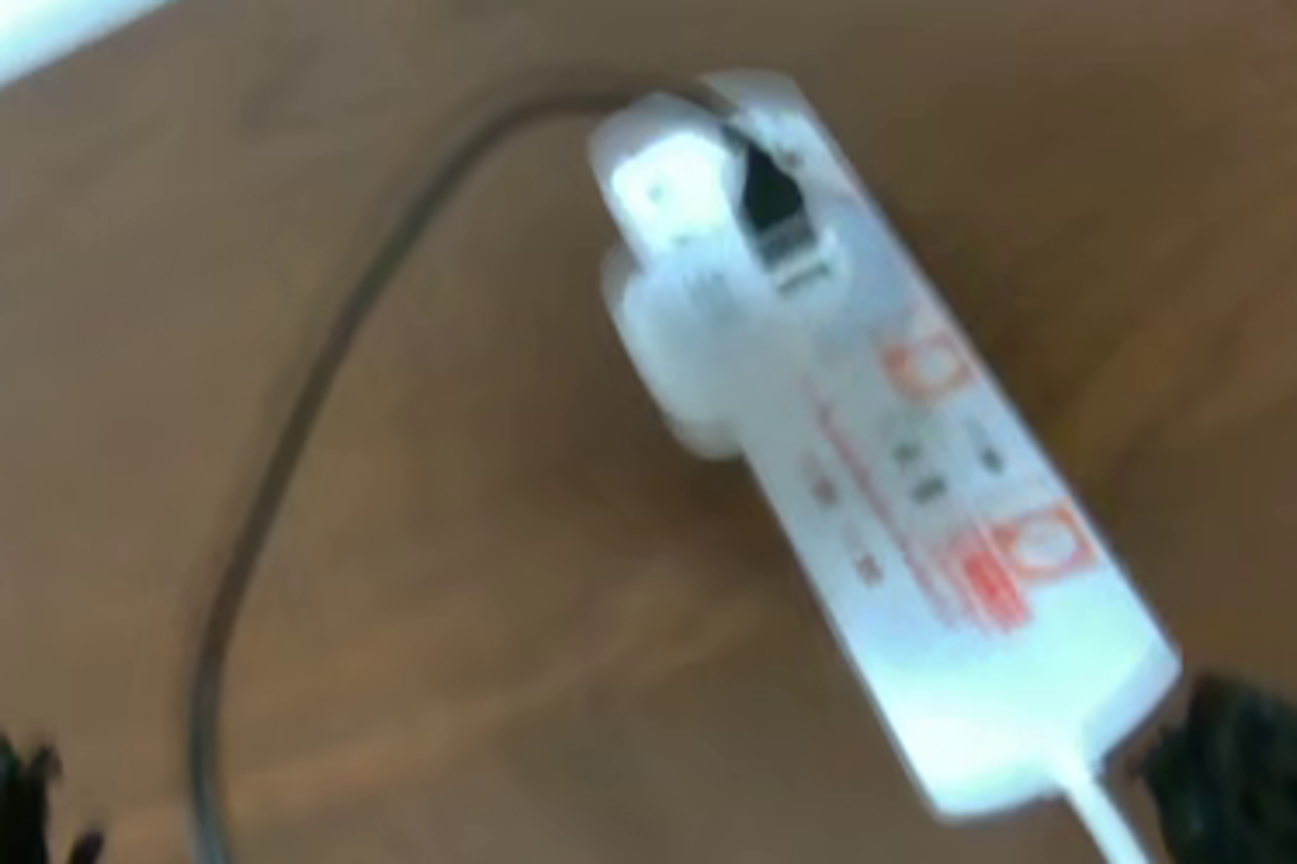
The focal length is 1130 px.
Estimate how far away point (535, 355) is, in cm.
35.6
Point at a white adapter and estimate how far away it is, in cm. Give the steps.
Pixel: (799, 348)
Edge pixels: (835, 622), (1055, 472)
Size in the image = √((1055 − 835)² + (622 − 472)²) = 266 px
Actual size ≈ 6.7 cm
Depth = focal length × actual size ÷ size in the image = 1130 × 6.7 ÷ 266 = 28.5 cm
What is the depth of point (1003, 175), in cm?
34.2
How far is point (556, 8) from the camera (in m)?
0.422
